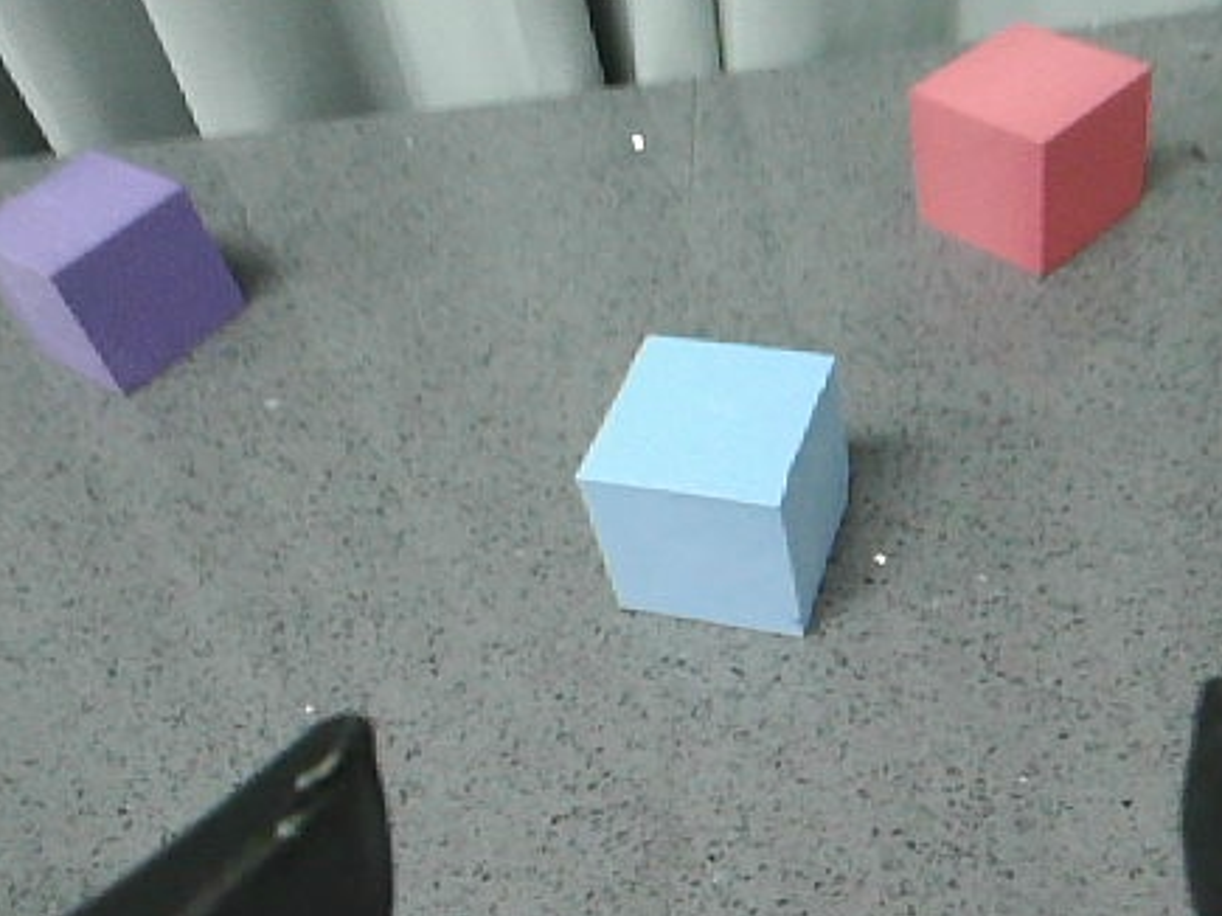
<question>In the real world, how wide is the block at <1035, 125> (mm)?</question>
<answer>About 92 millimeters, judging by the image.</answer>
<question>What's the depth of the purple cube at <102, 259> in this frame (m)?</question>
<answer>About 0.50 meters.</answer>
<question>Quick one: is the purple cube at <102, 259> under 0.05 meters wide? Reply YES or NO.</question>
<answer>NO.</answer>
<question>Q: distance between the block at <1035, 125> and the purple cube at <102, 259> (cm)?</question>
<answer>~33 centimeters</answer>
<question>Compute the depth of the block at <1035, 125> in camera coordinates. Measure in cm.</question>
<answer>The depth is 48 centimeters.</answer>
